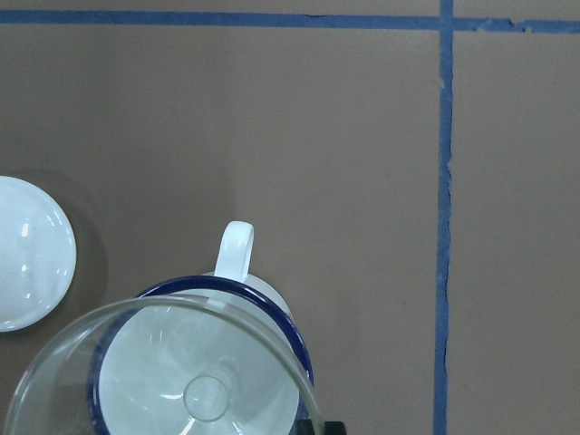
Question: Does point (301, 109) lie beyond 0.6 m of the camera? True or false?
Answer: false

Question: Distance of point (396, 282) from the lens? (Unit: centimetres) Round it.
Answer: 30 cm

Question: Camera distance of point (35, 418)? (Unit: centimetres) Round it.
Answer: 20 cm

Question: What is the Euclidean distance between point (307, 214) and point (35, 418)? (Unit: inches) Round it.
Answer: 8 in

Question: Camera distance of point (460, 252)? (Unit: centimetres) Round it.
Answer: 30 cm

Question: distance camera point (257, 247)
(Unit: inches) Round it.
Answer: 12 in

